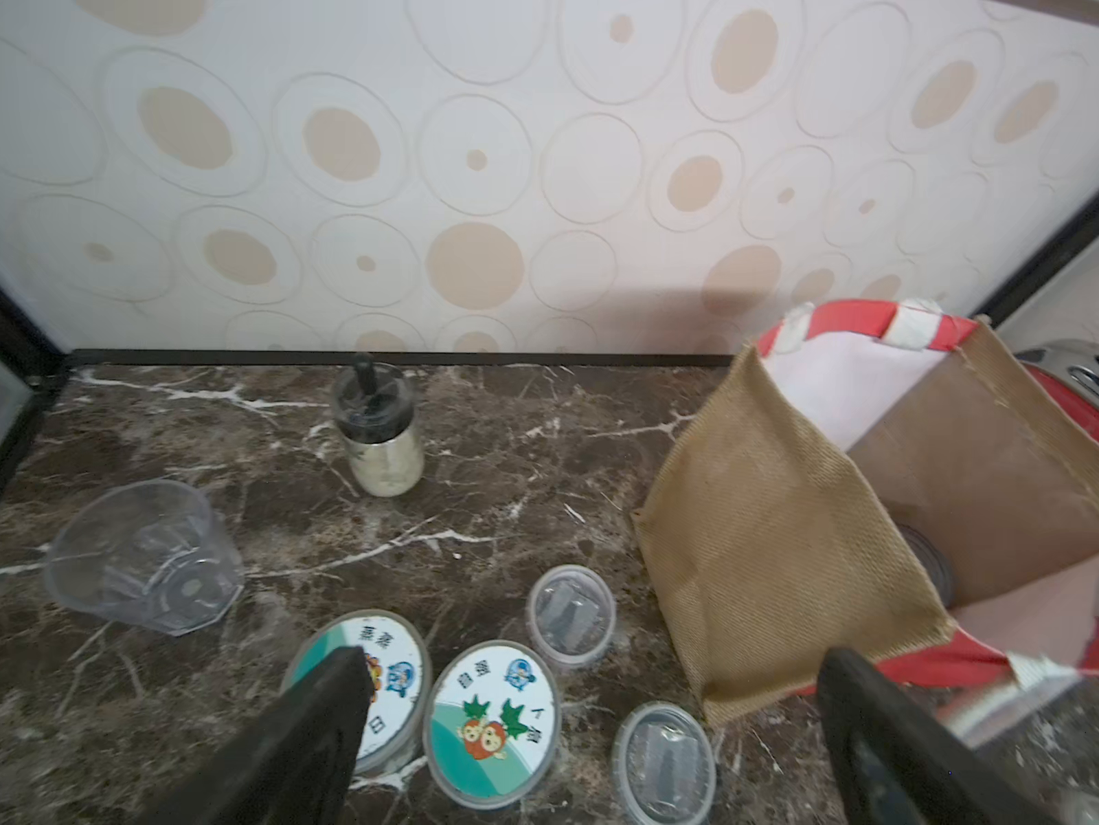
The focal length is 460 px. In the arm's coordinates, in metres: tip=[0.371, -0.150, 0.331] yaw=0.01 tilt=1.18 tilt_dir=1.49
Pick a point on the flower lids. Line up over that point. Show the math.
Flower lids: at (493, 722)
Going straight down, the gripper lands at: (511, 772)
Offset right in the image ~ -0.014 m
Offset up in the image ~ 0.023 m
Image right, in the arm's axes = (cos(yaw), sin(yaw)) = (cos(0.01), sin(0.01)) = (1.000, 0.010)
Image up, in the arm's axes = (-sin(yaw), cos(yaw)) = (-0.010, 1.000)
Move = offset right * image right + offset up * image up = -0.014 * (1.000, 0.010) + 0.023 * (-0.010, 1.000) = (-0.014, 0.023) m
Target = tip + move = (0.371, -0.150) + (-0.014, 0.023) = (0.357, -0.127) m
Distance to move = sqrt((-0.014)**2 + 0.023**2) = 0.027 m
Lined up before moving (within 0.02 m)? 0.027 >= 0.02, so no
